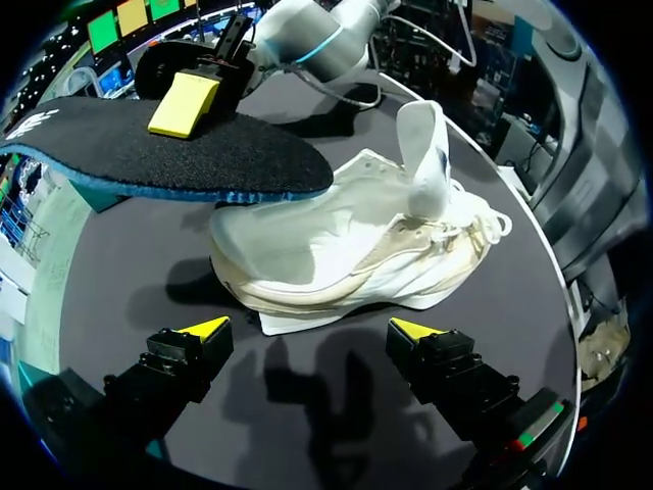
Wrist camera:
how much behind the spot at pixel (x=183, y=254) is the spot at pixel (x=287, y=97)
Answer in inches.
Around 9.9 in.

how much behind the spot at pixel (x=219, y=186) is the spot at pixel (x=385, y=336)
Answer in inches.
Around 4.8 in.

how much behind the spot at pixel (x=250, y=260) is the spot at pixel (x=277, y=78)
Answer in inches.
Around 20.5 in.

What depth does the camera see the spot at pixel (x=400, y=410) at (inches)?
Around 5.7 in.

